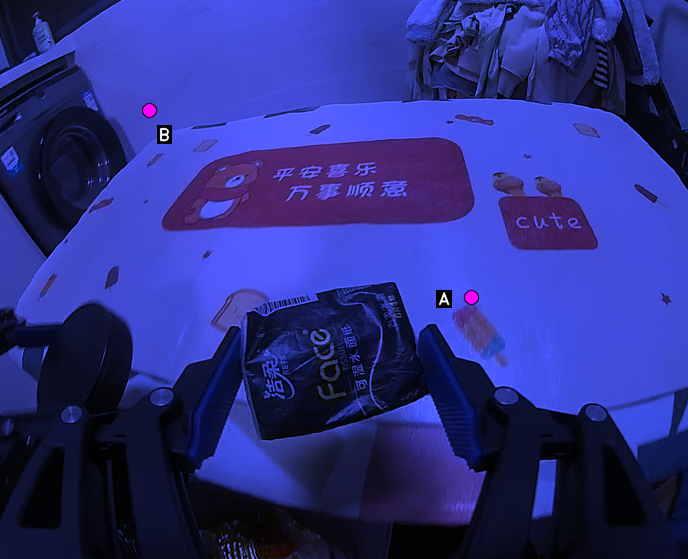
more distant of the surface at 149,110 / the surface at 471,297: the surface at 149,110
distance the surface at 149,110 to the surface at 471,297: 53.8in
